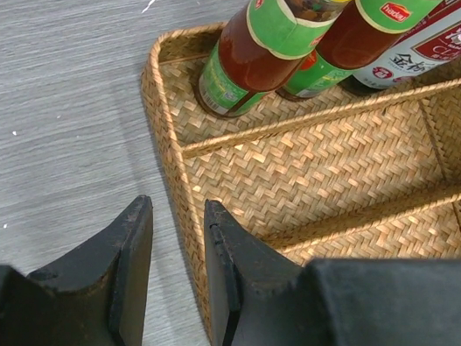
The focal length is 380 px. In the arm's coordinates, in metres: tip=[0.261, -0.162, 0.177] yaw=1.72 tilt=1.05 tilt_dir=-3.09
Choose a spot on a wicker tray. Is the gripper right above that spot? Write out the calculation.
Wicker tray: pixel (348, 176)
Where the gripper would land: (148, 214)
Offset right in the image ≈ 0.177 m
Offset up in the image ≈ 0.033 m
Image right, in the arm's axes = (cos(yaw), sin(yaw)) = (cos(1.72), sin(1.72)) = (-0.149, 0.989)
Image up, in the arm's axes = (-sin(yaw), cos(yaw)) = (-0.989, -0.149)
Move = offset right · image right + offset up · image up = 0.177 · (-0.149, 0.989) + 0.033 · (-0.989, -0.149) = (-0.059, 0.170) m
Goal = tip + move = (0.261, -0.162) + (-0.059, 0.170) = (0.202, 0.008) m
Length of the move = √((-0.059)² + 0.170²) = 0.180 m
Lined up (within 0.02 m)? 0.180 ≥ 0.02, so no
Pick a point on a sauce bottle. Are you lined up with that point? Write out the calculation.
Sauce bottle: pixel (271, 34)
Where the gripper would land: (148, 214)
Offset right in the image ≈ 0.050 m
Offset up in the image ≈ 0.084 m
Image right, in the arm's axes = (cos(yaw), sin(yaw)) = (cos(1.72), sin(1.72)) = (-0.149, 0.989)
Image up, in the arm's axes = (-sin(yaw), cos(yaw)) = (-0.989, -0.149)
Move = offset right · image right + offset up · image up = 0.050 · (-0.149, 0.989) + 0.084 · (-0.989, -0.149) = (-0.091, 0.037) m
Goal = tip + move = (0.261, -0.162) + (-0.091, 0.037) = (0.170, -0.125) m
Length of the move = √((-0.091)² + 0.037²) = 0.098 m
Lined up (within 0.02 m)? 0.098 ≥ 0.02, so no
